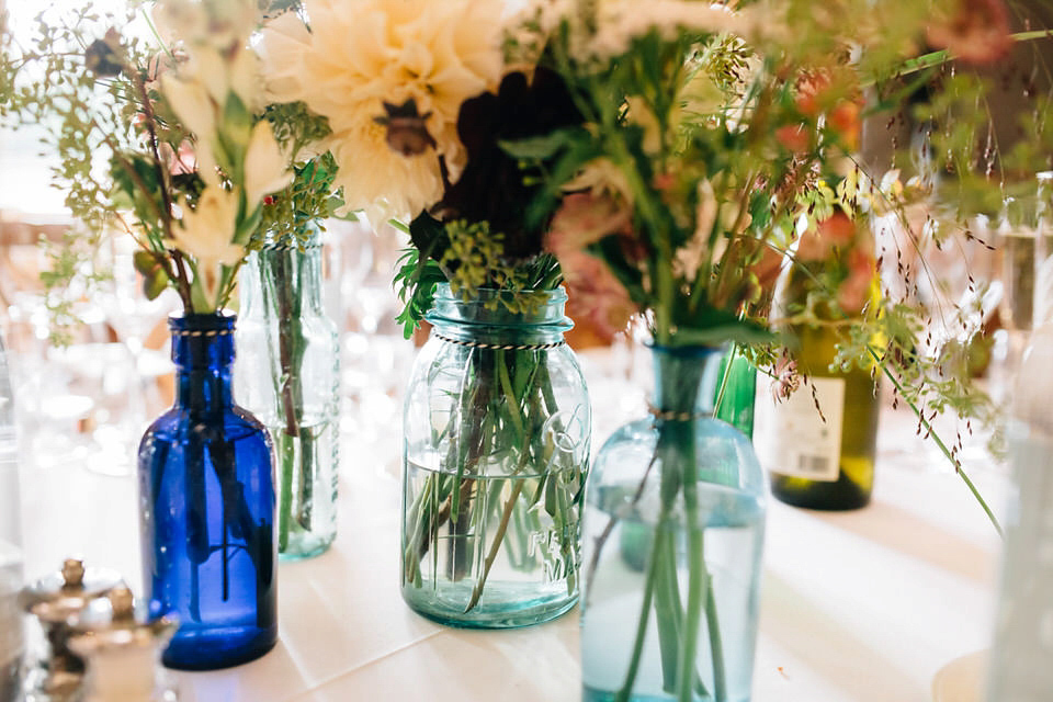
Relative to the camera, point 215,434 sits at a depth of 0.62 m.
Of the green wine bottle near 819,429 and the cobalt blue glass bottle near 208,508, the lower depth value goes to the cobalt blue glass bottle.
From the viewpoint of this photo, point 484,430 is 0.67 m away.
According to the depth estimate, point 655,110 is 0.51 m from the camera.
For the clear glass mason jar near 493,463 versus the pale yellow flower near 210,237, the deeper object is the clear glass mason jar.
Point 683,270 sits 0.54 m from the camera.
